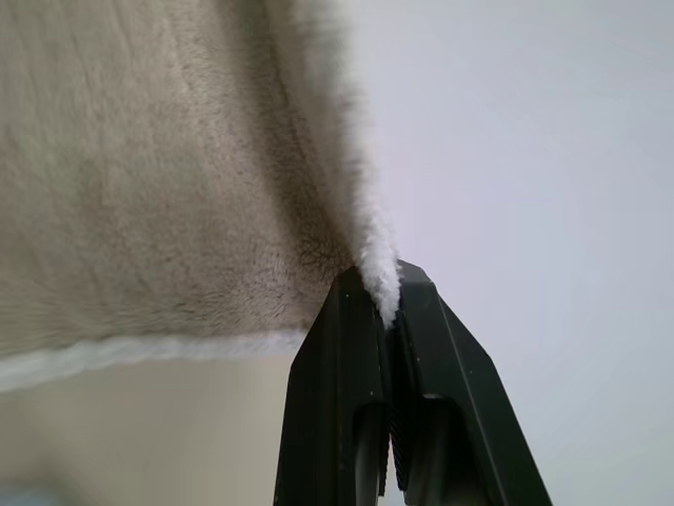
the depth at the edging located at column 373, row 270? 7.8 cm
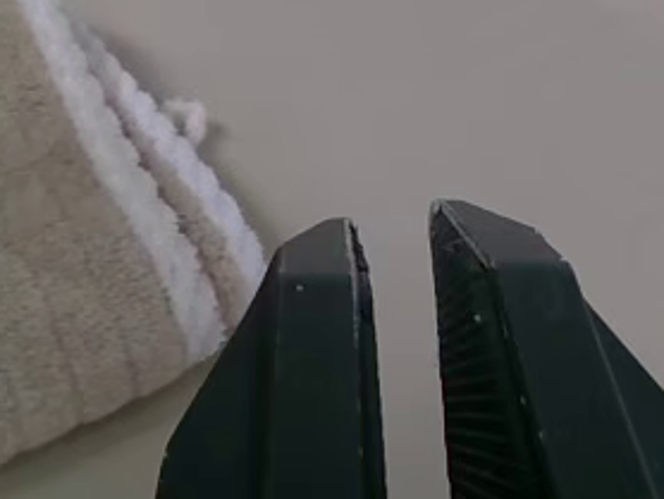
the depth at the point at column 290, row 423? 6.4 cm
